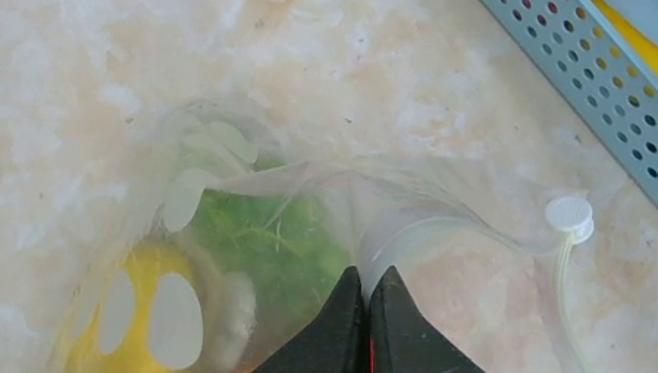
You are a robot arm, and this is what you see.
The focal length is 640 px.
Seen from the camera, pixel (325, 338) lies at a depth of 99 mm.
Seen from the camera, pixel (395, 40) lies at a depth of 418 mm.
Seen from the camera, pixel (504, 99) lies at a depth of 418 mm.
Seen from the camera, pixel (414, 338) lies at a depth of 98 mm.
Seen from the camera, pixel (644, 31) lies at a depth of 443 mm.
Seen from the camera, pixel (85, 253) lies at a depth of 358 mm.
